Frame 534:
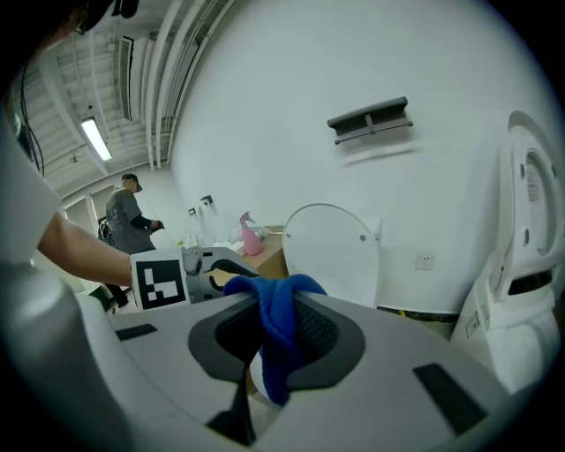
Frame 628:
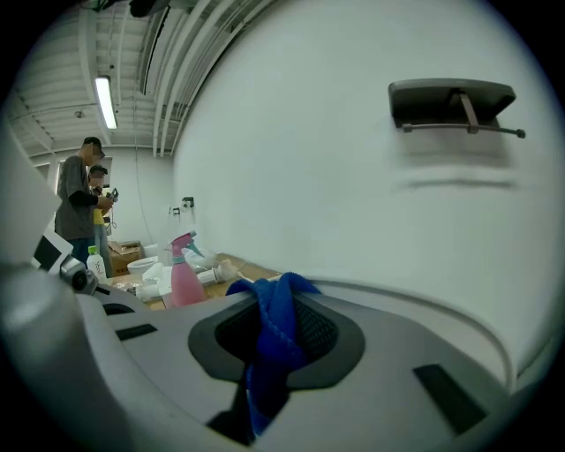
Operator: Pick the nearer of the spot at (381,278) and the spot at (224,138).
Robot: the spot at (381,278)
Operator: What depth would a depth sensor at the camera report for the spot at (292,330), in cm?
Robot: 8 cm
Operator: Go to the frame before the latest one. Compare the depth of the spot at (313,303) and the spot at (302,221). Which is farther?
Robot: the spot at (302,221)
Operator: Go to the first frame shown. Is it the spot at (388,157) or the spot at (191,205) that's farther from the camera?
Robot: the spot at (191,205)
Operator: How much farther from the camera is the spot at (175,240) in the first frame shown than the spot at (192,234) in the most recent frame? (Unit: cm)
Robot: 270 cm
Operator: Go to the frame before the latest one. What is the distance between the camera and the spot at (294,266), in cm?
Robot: 56 cm
